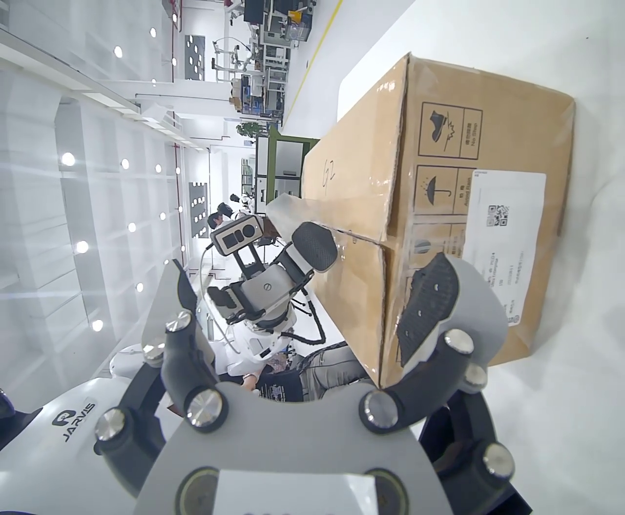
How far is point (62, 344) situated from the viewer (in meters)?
3.55

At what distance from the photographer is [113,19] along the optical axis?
3877mm

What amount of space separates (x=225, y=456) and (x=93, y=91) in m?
5.75

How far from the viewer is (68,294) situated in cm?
374.4

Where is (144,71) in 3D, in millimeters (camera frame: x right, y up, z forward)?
(-3694, 3989, 4844)

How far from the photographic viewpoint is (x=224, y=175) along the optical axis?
6.16 m

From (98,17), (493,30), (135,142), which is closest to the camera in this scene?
(493,30)

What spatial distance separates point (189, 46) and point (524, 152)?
745.9cm

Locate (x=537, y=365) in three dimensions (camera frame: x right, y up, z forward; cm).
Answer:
(21.9, -11.2, 20.1)

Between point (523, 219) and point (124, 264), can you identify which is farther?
point (124, 264)

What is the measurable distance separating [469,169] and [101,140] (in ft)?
20.42

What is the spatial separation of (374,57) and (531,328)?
0.54 metres

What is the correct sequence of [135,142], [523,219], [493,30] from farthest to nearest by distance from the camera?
[135,142]
[493,30]
[523,219]

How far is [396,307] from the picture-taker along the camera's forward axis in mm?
168

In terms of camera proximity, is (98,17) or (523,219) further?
(98,17)

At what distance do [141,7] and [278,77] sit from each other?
142.42 inches

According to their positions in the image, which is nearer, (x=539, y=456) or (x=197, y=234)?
(x=539, y=456)

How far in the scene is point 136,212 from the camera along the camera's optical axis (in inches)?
203.73

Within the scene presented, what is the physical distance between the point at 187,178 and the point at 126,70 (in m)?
2.64

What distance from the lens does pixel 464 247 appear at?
6.47 inches

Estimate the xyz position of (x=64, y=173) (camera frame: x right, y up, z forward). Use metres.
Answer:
(-4.165, 1.267, 3.616)

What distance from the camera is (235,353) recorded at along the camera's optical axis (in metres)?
0.40

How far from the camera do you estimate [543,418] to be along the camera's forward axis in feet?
0.63
